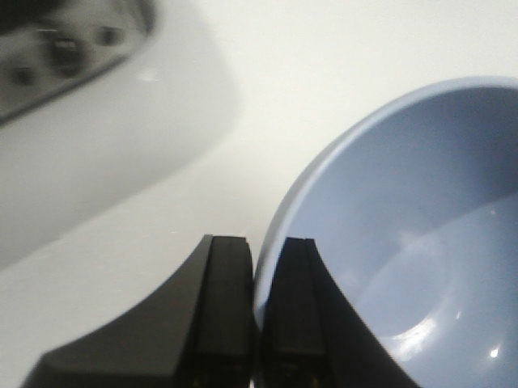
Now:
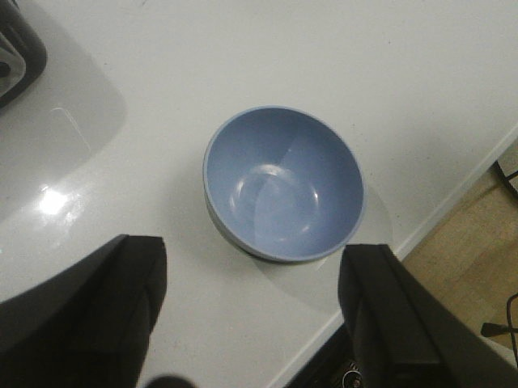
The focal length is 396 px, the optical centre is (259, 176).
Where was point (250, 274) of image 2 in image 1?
hidden
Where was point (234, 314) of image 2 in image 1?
out of view
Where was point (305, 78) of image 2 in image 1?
hidden
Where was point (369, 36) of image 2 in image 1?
out of view
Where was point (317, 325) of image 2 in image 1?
out of view
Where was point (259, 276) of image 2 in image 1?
hidden
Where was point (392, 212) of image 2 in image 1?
out of view
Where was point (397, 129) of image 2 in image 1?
out of view
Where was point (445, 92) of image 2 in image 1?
out of view
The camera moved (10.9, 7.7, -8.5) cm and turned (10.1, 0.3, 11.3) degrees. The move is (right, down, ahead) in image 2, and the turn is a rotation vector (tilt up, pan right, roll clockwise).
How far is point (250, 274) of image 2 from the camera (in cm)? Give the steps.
Match in image 1: hidden, so can't triangulate
Depth by eye ≈ 35.3 cm
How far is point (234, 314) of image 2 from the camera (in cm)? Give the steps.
Match in image 1: out of view, so can't triangulate
Depth by eye ≈ 34.0 cm
